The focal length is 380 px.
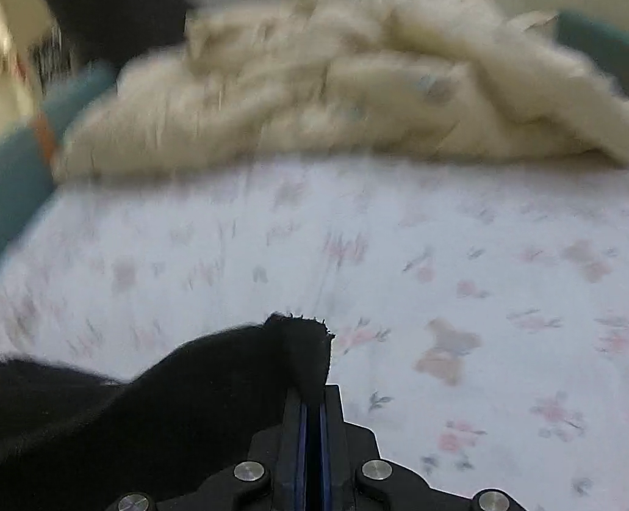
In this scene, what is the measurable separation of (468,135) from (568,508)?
489mm

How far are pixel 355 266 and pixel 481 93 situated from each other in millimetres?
337

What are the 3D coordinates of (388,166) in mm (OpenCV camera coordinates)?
(113, -137, 554)

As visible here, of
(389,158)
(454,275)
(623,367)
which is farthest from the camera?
(389,158)

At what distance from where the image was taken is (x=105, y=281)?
0.450 metres

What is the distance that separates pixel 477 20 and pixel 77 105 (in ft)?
3.052

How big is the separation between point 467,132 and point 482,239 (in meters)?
0.194

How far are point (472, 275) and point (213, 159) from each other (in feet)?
1.579

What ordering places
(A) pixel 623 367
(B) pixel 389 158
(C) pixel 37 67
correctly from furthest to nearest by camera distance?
1. (C) pixel 37 67
2. (B) pixel 389 158
3. (A) pixel 623 367

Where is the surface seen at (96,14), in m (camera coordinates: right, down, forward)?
(-0.646, -0.755, 0.814)

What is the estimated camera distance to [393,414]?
271 mm

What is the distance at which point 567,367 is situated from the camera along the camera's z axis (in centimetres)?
26.8

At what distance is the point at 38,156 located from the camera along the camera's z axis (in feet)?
2.129

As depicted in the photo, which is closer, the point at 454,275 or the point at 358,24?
the point at 454,275

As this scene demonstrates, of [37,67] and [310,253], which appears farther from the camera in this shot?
[37,67]

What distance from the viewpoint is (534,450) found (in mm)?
222

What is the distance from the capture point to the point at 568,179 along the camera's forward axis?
48.1cm

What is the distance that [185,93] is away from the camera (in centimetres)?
61.4

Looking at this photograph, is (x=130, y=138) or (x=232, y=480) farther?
(x=130, y=138)

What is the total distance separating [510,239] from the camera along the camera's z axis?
40.0 cm

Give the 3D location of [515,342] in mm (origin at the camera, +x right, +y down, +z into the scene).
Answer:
(184, 75, 299)

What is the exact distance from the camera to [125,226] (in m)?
0.548

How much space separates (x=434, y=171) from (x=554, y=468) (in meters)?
0.432
